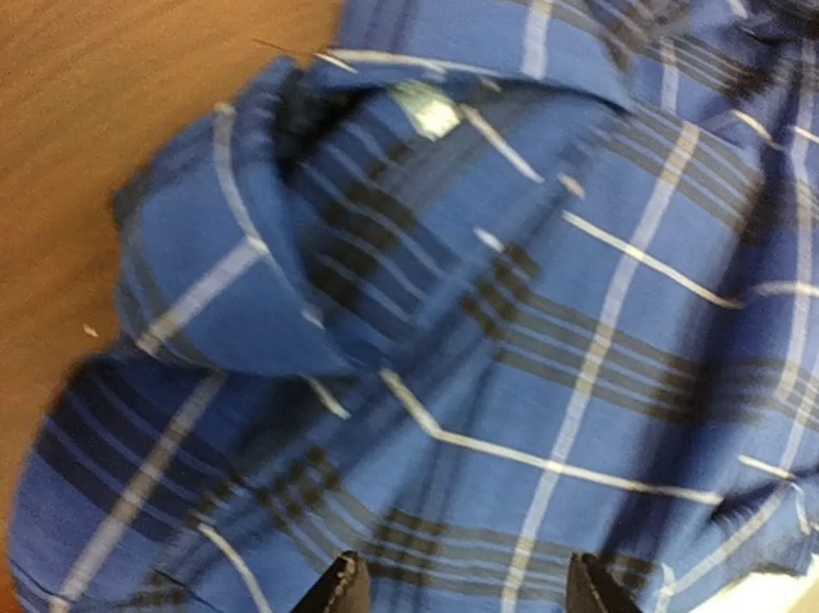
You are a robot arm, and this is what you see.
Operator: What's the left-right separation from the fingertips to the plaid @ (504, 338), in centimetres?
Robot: 1.5 centimetres to the right.
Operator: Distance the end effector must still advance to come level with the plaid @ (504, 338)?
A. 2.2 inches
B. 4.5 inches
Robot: B
